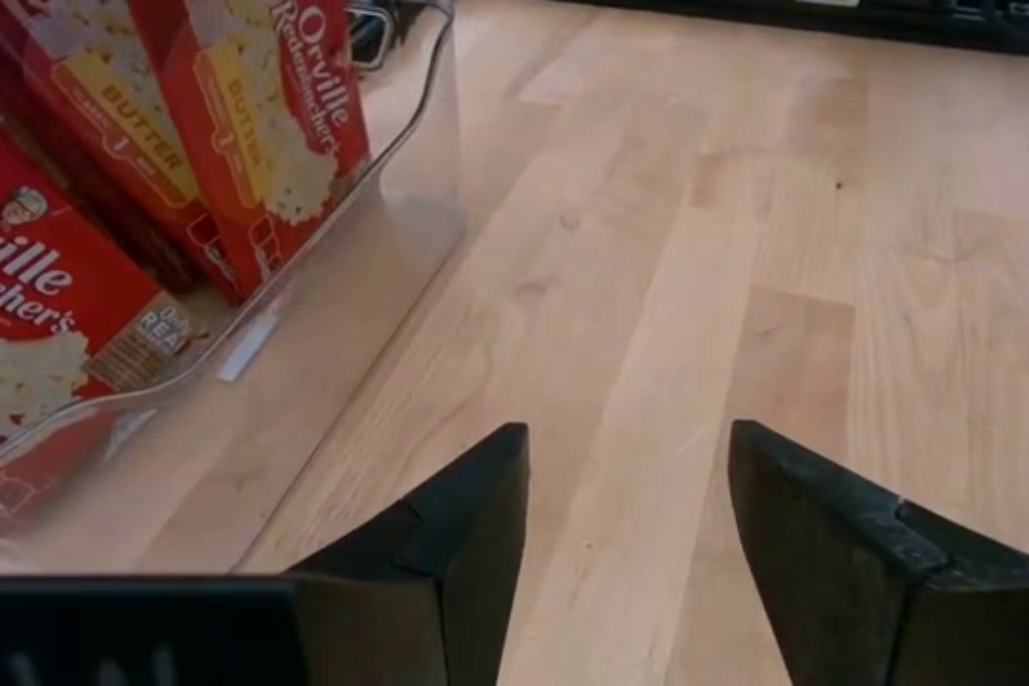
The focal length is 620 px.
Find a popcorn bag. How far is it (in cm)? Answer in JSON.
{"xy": [252, 56], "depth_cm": 23.1}
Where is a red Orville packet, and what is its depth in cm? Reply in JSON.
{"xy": [73, 46], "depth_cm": 22.4}
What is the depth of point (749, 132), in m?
0.379
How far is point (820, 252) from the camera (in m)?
0.309
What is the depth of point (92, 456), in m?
0.235
